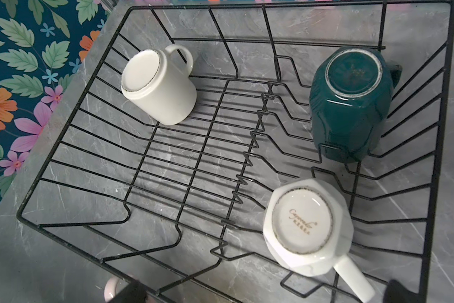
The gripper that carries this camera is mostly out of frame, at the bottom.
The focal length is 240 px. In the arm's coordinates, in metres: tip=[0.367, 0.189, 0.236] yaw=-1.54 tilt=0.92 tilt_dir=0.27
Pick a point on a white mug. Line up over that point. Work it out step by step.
White mug: at (157, 85)
Where the gripper would land: (314, 280)
Gap right in the picture ≈ -0.182 m
Gap up in the picture ≈ 0.229 m
Picture right, in the arm's axes = (cos(yaw), sin(yaw)) = (cos(-1.54), sin(-1.54)) = (0.031, -1.000)
Picture up, in the arm's axes = (-sin(yaw), cos(yaw)) = (1.000, 0.031)
Move = gap right × picture right + gap up × picture up = -0.182 × (0.031, -1.000) + 0.229 × (1.000, 0.031) = (0.223, 0.189) m
Target = tip + move = (0.367, 0.189) + (0.223, 0.189) = (0.590, 0.378) m
Length of the move = √(0.223² + 0.189²) = 0.292 m
Lined up before the move (within 0.02 m)? 0.292 ≥ 0.02, so no
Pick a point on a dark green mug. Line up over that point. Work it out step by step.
Dark green mug: at (356, 79)
Where the gripper would land: (314, 280)
Gap right in the picture ≈ 0.063 m
Gap up in the picture ≈ 0.147 m
Picture right, in the arm's axes = (cos(yaw), sin(yaw)) = (cos(-1.54), sin(-1.54)) = (0.031, -1.000)
Picture up, in the arm's axes = (-sin(yaw), cos(yaw)) = (1.000, 0.031)
Move = gap right × picture right + gap up × picture up = 0.063 × (0.031, -1.000) + 0.147 × (1.000, 0.031) = (0.149, -0.058) m
Target = tip + move = (0.367, 0.189) + (0.149, -0.058) = (0.516, 0.131) m
Length of the move = √(0.149² + (-0.058)²) = 0.160 m
Lined up before the move (within 0.02 m)? 0.160 ≥ 0.02, so no
